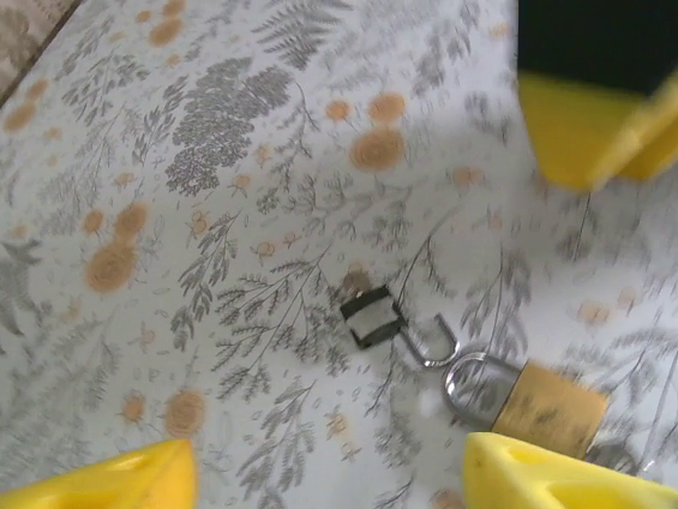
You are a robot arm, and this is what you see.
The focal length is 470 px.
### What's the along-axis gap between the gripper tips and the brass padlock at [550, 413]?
9.9cm.

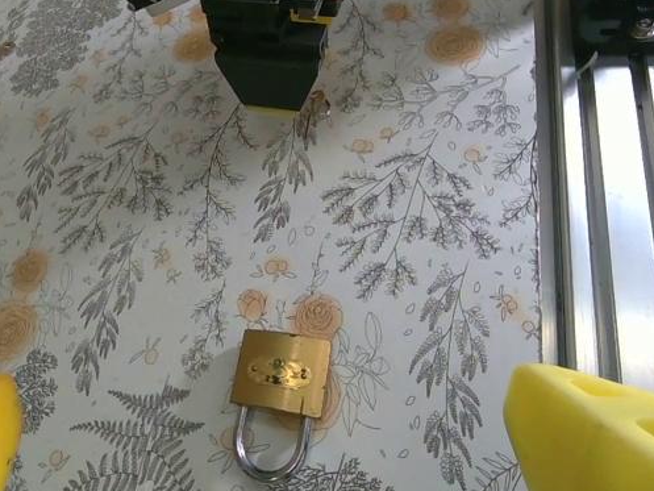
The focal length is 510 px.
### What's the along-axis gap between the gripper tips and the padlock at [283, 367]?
12.8cm.

